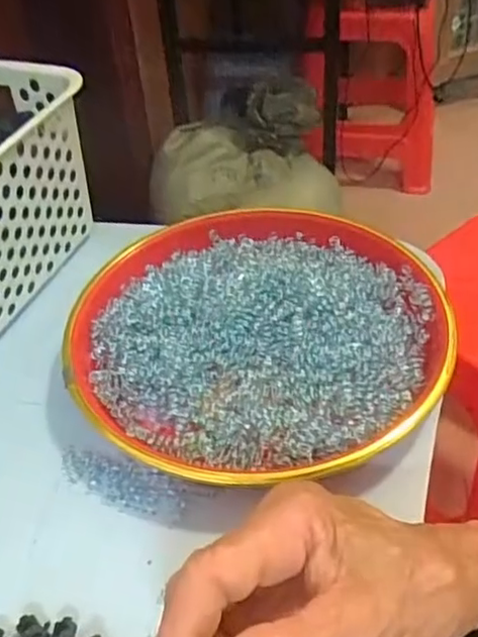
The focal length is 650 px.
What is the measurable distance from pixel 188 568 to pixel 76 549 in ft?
0.35

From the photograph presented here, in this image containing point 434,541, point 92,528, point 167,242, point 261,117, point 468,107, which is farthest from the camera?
point 468,107

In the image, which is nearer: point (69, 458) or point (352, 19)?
point (69, 458)

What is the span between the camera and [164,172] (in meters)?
1.57

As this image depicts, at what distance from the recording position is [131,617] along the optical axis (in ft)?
0.92

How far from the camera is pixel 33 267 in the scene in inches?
16.75

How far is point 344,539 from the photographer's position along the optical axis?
23.0 cm

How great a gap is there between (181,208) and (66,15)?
1.525 feet

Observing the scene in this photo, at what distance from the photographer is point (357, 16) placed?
1.62 meters

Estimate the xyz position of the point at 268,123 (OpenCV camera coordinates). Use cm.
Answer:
(7.1, -46.6, 156.3)

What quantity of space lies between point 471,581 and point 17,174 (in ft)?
1.05

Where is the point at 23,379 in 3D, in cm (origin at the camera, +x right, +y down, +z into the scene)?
(-12.8, 3.6, 38.9)

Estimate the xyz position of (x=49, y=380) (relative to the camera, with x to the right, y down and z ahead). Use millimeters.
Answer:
(-112, 36, 384)

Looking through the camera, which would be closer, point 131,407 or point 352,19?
point 131,407

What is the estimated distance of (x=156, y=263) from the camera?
41.3 centimetres

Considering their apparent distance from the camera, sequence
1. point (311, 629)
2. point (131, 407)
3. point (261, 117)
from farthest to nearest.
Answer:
1. point (261, 117)
2. point (131, 407)
3. point (311, 629)

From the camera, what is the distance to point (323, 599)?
216 mm

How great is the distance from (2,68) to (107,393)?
0.782 feet

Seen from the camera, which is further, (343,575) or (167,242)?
(167,242)

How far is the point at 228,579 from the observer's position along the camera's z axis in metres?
0.22

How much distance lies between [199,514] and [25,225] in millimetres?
209

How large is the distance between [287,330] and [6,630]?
20.4 cm

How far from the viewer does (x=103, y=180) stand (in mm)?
1538
